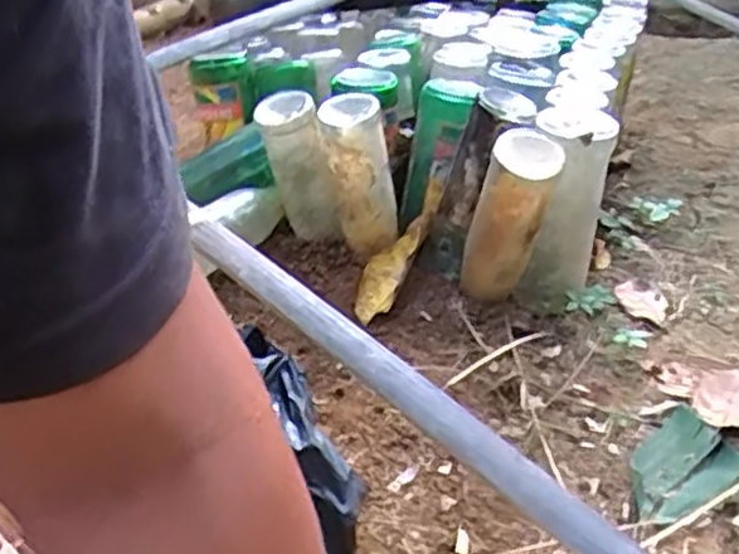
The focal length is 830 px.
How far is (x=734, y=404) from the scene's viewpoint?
27.01 inches

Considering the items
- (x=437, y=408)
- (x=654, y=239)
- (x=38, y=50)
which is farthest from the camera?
(x=654, y=239)

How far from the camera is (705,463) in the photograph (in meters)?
0.636

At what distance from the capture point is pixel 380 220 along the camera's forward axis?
32.34 inches

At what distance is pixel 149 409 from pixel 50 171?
0.251ft

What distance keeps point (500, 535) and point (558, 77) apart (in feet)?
1.650

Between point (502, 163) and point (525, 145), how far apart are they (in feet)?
0.087

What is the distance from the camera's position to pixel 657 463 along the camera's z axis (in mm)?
635

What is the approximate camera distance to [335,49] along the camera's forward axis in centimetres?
102.7

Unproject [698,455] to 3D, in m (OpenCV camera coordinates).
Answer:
(0.251, 0.136, 0.644)

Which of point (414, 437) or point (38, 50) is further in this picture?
point (414, 437)

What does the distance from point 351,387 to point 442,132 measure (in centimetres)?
28.7

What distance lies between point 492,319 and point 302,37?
49.6 cm

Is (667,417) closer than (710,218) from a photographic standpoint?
Yes

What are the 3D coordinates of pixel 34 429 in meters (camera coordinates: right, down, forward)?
(-0.096, 0.044, 0.233)

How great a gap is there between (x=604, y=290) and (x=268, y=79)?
1.453 feet

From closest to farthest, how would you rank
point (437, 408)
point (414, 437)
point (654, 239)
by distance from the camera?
point (437, 408)
point (414, 437)
point (654, 239)

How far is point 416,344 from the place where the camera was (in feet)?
2.527

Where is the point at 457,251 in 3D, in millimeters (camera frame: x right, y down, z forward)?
(88, -26, 828)

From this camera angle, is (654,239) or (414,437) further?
(654,239)

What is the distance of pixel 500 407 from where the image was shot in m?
0.706

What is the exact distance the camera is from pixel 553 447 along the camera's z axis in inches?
25.67

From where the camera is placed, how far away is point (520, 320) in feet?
2.637
